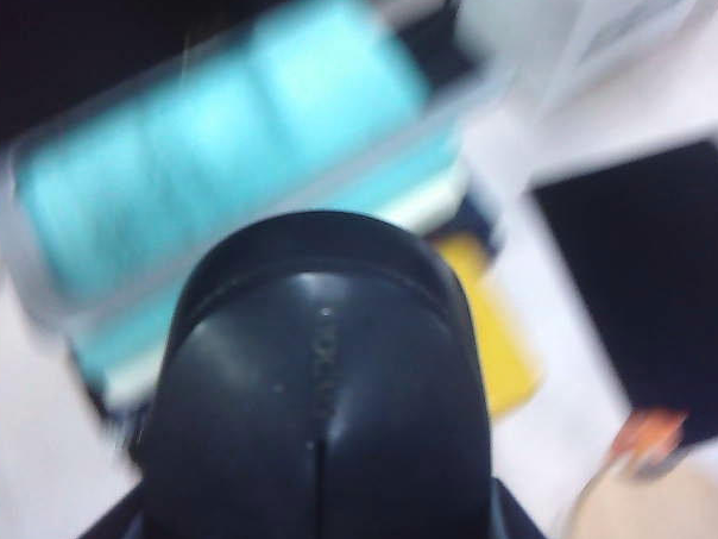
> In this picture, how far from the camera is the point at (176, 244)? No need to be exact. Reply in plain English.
31 cm, roughly.
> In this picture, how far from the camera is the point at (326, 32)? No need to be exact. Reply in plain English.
37 cm, roughly.
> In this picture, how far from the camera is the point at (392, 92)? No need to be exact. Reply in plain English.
35 cm, roughly.
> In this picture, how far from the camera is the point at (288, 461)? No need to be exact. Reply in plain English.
8 cm, roughly.
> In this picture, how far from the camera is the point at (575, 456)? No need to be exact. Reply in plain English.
36 cm, roughly.
